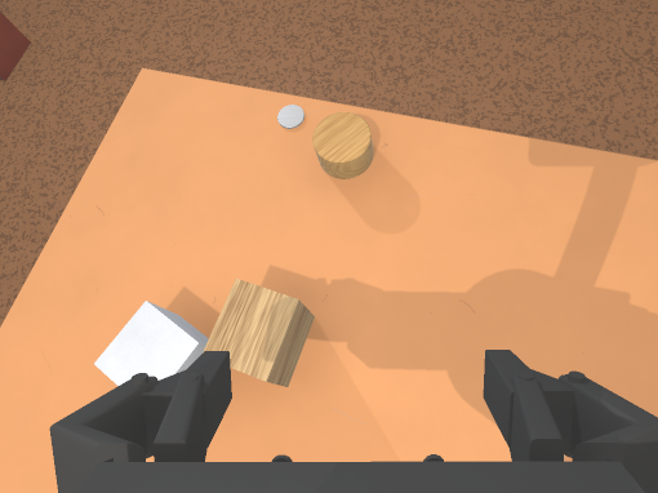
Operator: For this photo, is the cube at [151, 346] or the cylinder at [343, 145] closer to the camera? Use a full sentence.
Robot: Looking at the cube at [151, 346] and the cylinder at [343, 145], what sits nearer the lens is the cube.
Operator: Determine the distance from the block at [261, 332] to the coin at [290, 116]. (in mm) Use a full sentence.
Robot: The distance from the block at [261, 332] to the coin at [290, 116] is 176 mm.
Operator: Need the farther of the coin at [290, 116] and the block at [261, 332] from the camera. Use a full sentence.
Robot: Checking the coin at [290, 116] against the block at [261, 332], the farther from the camera turns out to be the coin.
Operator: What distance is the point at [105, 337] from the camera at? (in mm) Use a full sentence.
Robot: The range from the camera to the point at [105, 337] is 326 mm.
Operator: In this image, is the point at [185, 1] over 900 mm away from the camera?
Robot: Yep
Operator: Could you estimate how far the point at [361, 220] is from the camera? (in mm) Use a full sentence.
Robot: The point at [361, 220] has a depth from the camera of 325 mm.
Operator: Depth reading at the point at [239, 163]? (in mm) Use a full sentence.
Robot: The distance between the camera and the point at [239, 163] comes out to 356 mm.
